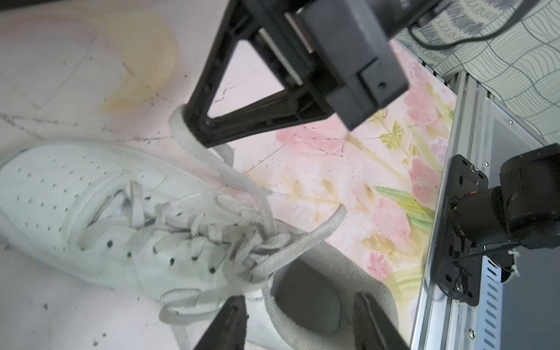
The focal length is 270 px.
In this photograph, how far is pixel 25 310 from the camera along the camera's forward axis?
210 millimetres

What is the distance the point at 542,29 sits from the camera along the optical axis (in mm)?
403

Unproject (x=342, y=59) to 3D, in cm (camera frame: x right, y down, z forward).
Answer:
(2.2, -3.7, 8.9)

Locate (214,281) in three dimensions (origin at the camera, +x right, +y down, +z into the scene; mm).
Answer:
(-37, 57, 165)

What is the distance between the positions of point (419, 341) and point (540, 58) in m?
0.497

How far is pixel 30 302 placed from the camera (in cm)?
21.2

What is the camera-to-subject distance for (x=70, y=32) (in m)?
0.275

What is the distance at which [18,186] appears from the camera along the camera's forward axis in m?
0.184

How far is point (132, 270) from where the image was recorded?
6.96 inches

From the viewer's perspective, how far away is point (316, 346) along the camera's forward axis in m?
0.176

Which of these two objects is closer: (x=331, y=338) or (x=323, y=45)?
(x=323, y=45)

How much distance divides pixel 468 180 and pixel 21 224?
0.502m

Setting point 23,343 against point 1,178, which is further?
point 23,343

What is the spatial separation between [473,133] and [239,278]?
0.491 meters

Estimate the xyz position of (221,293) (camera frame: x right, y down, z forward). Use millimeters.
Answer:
(-33, 64, 165)

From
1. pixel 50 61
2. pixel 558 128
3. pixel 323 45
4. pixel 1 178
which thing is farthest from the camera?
pixel 558 128

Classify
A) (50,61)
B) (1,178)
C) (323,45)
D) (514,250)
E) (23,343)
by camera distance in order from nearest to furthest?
1. (323,45)
2. (1,178)
3. (23,343)
4. (50,61)
5. (514,250)

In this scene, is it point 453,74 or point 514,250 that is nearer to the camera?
point 514,250

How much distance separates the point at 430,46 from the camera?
0.491m

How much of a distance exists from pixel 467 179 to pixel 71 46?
1.721 ft

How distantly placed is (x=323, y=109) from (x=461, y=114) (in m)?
0.466

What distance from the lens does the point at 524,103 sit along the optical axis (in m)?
0.503

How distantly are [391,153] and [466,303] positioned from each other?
7.89 inches
